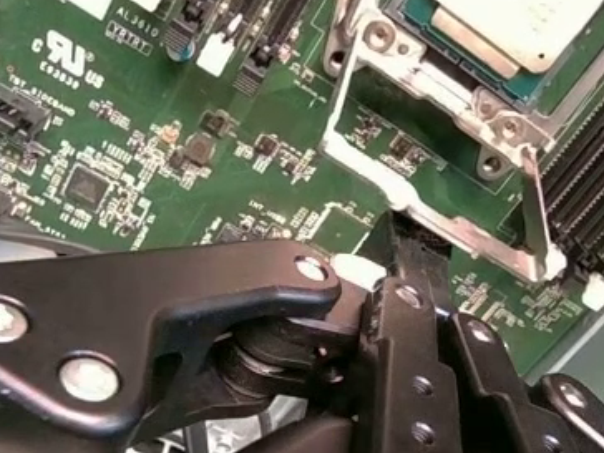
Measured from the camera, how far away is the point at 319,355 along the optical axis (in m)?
0.115

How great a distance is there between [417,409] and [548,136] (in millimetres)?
134

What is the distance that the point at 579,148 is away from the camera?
19.5 cm

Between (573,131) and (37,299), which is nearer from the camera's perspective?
(37,299)

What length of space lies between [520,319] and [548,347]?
0.017 m

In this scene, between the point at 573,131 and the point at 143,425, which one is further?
the point at 573,131

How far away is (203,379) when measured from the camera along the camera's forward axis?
10.8cm

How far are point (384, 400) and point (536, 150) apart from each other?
13.3cm

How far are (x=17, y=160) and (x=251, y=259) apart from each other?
0.412ft

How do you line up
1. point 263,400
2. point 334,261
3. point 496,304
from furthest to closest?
point 496,304 → point 334,261 → point 263,400

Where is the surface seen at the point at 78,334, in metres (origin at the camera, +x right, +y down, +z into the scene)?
(-0.025, 0.012, 0.077)

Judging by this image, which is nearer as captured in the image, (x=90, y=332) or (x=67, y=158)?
(x=90, y=332)

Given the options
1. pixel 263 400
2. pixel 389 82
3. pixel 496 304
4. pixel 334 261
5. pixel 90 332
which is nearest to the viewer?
pixel 90 332

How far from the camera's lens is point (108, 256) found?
93 mm

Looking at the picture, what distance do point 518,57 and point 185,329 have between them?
131 mm

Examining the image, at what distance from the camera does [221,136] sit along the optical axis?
0.200 metres

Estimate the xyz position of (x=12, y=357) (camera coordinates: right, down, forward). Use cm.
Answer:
(-3.0, 1.4, 6.9)

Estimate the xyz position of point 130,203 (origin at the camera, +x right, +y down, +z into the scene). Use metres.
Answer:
(-0.053, -0.007, 0.210)

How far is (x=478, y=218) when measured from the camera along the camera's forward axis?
0.208m

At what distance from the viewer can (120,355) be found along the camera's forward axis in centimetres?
7.6

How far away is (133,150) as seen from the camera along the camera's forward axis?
20.3 centimetres

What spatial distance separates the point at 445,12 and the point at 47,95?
0.114 m

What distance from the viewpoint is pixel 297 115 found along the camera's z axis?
0.649 ft
